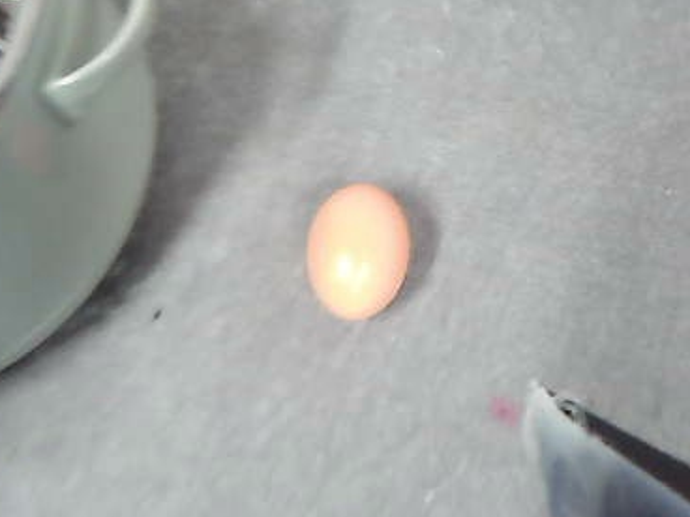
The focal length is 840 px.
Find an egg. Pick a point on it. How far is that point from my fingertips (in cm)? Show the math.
Where the fingertips would meet: pixel (256, 407), depth ≈ 13.4 cm
Egg: pixel (359, 250), depth ≈ 33.9 cm
Ahead = object depth − fingertip depth = 33.9 − 13.4 = 20.5 cm
Right of the fingertips ≈ 4.1 cm
Down from the fingertips ≈ -2.4 cm
Total distance = √(ahead² + right² + down²) = √(20.5² + 4.1² + (-2.4)²) = 21.0 cm
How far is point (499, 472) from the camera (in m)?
0.326
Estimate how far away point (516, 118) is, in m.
0.384
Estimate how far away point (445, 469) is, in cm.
33.2
